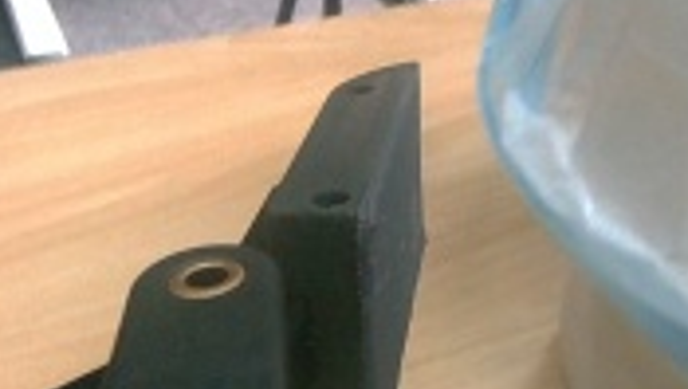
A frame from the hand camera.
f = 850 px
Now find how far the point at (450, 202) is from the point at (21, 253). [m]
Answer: roughly 0.172m
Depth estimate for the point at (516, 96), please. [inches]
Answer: roughly 8.3in
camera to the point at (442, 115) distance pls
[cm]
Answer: roughly 44.0cm
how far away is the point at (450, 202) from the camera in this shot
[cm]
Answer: roughly 38.6cm
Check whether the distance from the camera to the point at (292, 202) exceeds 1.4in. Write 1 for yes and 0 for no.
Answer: 1
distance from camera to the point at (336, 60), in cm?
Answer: roughly 47.5cm
